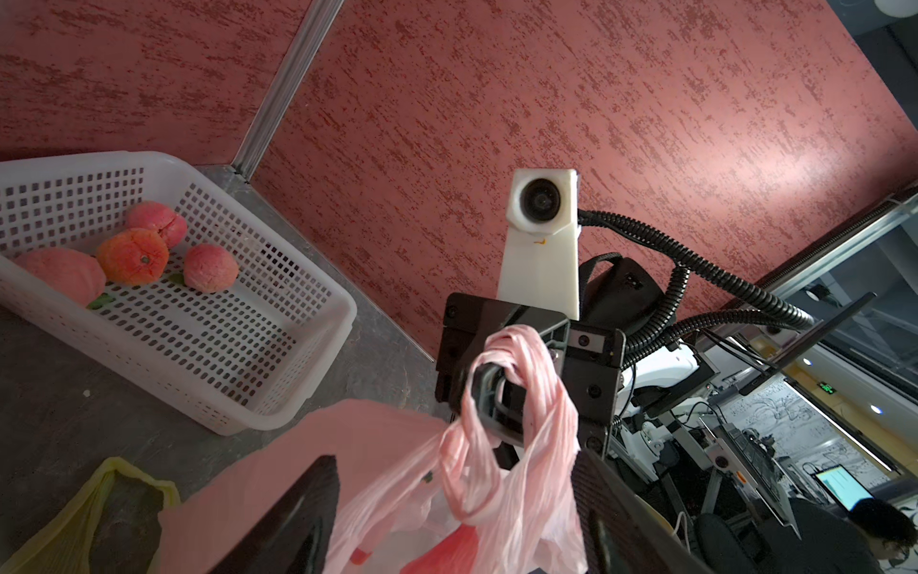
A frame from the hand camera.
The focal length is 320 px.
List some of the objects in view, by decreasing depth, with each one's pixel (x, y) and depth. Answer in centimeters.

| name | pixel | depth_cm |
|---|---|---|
| white plastic basket | [250, 354] | 46.7 |
| peach | [172, 227] | 44.9 |
| peach | [208, 268] | 44.6 |
| peach | [132, 257] | 38.4 |

